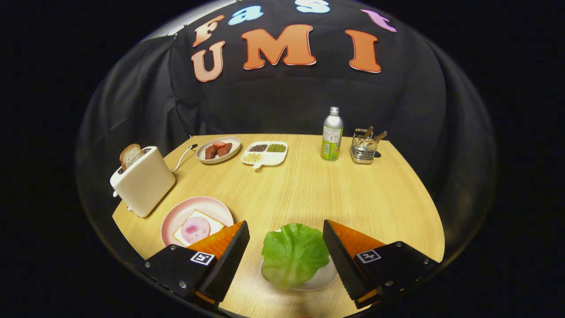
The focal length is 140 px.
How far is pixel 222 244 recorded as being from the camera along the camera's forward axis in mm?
87

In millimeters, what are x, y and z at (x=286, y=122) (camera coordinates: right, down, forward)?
(0, -254, 732)

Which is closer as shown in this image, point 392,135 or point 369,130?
point 369,130

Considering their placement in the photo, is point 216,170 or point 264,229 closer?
point 264,229

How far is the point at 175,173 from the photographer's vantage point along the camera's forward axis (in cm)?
46.1

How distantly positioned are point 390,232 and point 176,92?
144.1cm

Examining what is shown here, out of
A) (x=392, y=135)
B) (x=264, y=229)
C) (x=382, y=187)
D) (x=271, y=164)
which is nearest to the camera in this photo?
(x=264, y=229)

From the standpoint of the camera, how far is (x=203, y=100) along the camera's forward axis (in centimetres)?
77.2

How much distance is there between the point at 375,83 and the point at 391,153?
379 mm

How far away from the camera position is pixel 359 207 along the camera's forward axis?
0.295 metres

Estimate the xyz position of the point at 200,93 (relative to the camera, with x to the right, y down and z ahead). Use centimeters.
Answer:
(-57.6, -54.8, 73.1)

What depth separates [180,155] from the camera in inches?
22.75

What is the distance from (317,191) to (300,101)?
510mm

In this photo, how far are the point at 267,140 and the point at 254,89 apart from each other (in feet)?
1.103

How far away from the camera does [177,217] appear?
0.261 metres

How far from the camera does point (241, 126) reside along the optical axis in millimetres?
836

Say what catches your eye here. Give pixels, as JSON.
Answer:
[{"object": "leafy greens", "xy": [293, 255]}]

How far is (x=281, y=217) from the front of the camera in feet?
0.959
